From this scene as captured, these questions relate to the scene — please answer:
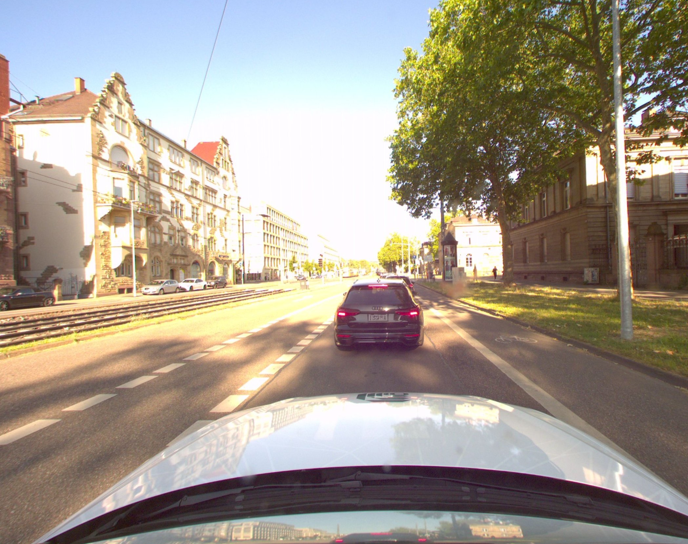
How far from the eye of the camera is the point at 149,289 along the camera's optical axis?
32.4 m

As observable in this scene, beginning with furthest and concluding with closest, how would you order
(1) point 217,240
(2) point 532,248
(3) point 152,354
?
(1) point 217,240
(2) point 532,248
(3) point 152,354

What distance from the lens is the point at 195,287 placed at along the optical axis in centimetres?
3910

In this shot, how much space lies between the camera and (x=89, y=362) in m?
6.14

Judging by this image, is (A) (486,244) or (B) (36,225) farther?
(A) (486,244)

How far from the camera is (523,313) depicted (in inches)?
373

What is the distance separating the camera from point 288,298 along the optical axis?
20355mm

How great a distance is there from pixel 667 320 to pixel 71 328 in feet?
57.4

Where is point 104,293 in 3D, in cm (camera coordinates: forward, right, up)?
(3210, -2182, -200)

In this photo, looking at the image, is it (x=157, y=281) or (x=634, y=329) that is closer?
(x=634, y=329)

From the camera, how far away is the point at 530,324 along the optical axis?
801cm

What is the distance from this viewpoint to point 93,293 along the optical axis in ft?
103

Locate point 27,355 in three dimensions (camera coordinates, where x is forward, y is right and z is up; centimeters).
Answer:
(689, -605, -158)

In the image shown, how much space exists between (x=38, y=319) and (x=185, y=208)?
33605 millimetres

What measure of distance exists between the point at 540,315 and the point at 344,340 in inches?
256

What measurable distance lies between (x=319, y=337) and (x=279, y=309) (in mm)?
6881

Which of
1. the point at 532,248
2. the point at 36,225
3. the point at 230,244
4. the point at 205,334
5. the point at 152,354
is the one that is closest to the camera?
the point at 152,354

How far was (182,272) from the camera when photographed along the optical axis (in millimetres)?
44699

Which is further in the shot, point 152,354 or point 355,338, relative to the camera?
point 152,354

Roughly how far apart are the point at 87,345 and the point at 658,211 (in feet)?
96.6

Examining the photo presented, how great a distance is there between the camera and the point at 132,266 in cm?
3172

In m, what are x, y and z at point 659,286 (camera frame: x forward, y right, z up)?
(14.38, 15.97, -0.74)

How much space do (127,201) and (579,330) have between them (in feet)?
127
